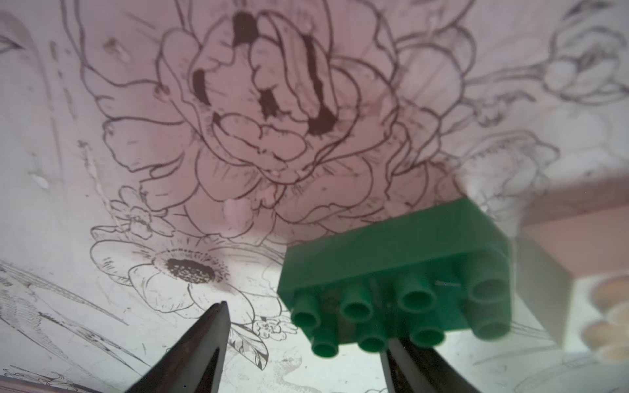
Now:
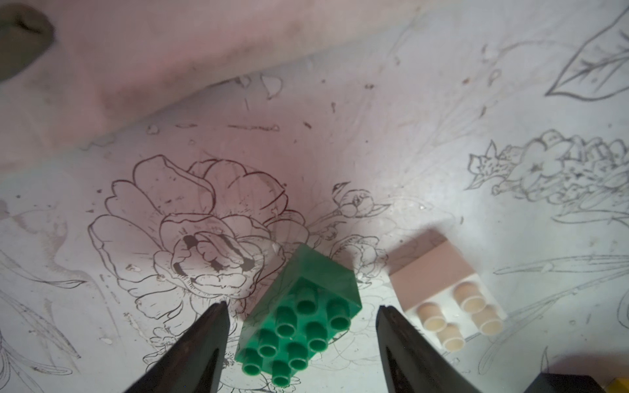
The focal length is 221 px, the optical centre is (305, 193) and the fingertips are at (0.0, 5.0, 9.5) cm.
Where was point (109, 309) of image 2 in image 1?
[54, 125]
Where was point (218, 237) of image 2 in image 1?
[299, 40]
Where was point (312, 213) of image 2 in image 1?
[496, 54]
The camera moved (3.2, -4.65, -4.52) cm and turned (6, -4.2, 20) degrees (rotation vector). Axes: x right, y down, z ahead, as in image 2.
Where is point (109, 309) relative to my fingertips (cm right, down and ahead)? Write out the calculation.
In image 1: (54, 125)
Lens distortion: small, but non-square pixels can throw off triangulation
Estimated depth ≈ 12.5 cm
Right of the camera ≈ -11.1 cm
Down from the camera ≈ 6.2 cm
Offset = (right, down, depth) - fingertips = (-11.1, 6.2, 12.5) - (0.0, 5.0, 9.5) = (-11.1, 1.2, 3.0) cm
If I closed now, would that point be between the fingertips? no
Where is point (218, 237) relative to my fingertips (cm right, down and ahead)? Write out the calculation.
In image 1: (299, 40)
Lens distortion: small
Without the rotation = (299, 40) rotated by (-6, 4.2, -20) degrees = (270, 80)
Parallax in y = 80 - 237 = -157 px
Pixels from centre = 80 - 193 = -113 px
Depth = (focal length · move down - pixels from centre · move ahead) / parallax = (221 · (-4.65) - (-113) · (-4.52)) / (-157) = (-1027.65 - 510.76) / (-157) = -1538.41 / (-157) = 9.8 cm
Right of the camera ≈ -3.8 cm
Down from the camera ≈ 1.8 cm
Offset = (right, down, depth) - fingertips = (-3.8, 1.8, 9.8) - (0.0, 5.0, 9.5) = (-3.8, -3.2, 0.3) cm
If I closed now, would that point be between the fingertips? no
